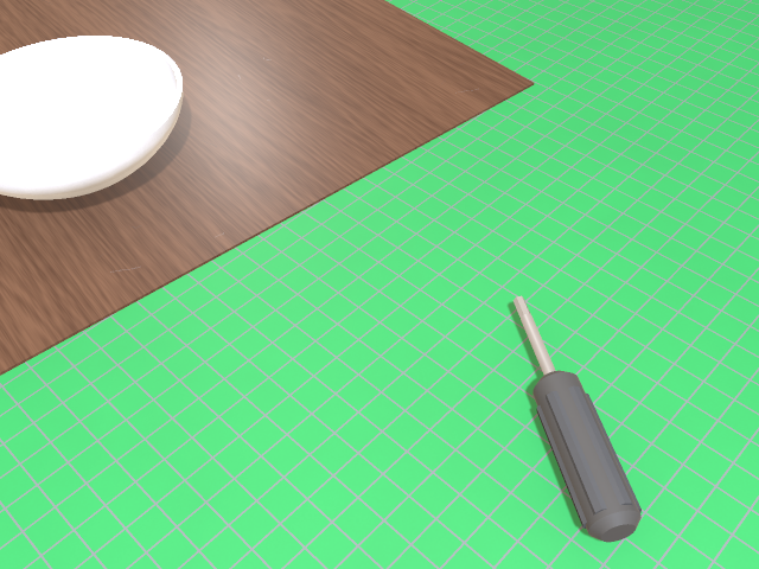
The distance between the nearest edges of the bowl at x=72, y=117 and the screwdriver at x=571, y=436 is 17.6 centimeters.
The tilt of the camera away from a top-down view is 43°.
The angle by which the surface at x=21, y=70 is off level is 64°.
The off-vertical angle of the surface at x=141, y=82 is 40°.
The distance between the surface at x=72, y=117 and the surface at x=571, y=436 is 30.5 centimeters.
